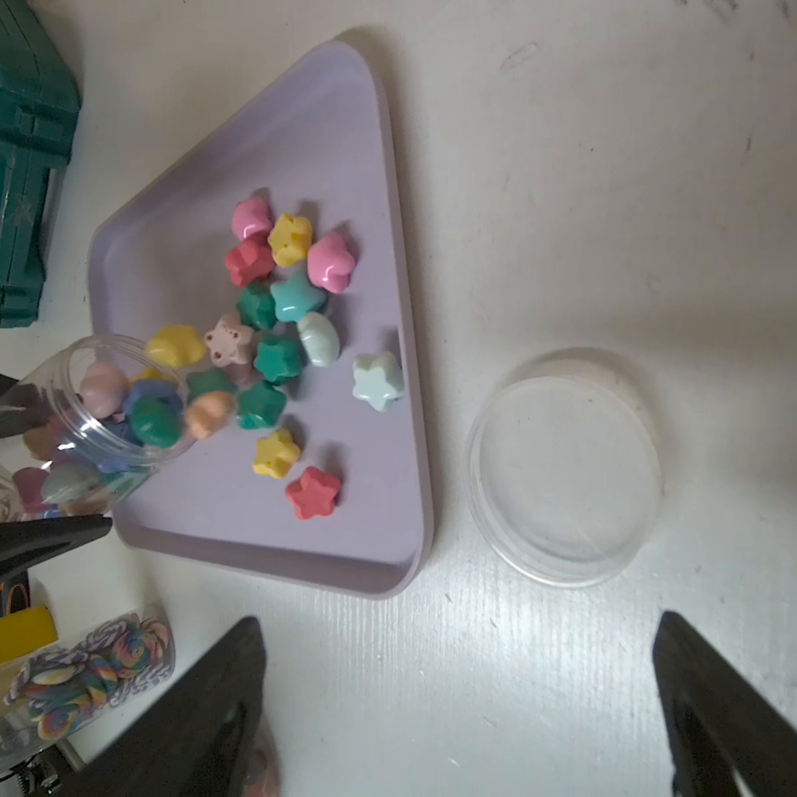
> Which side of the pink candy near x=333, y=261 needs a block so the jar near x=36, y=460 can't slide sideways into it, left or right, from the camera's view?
left
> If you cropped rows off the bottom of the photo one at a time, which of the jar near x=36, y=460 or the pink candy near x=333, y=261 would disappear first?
the jar
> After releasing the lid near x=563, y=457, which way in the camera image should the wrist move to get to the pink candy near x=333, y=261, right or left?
left
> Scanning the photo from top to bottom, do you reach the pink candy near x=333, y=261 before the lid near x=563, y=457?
yes
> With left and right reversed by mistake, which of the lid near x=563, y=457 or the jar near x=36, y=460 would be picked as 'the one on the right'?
the jar
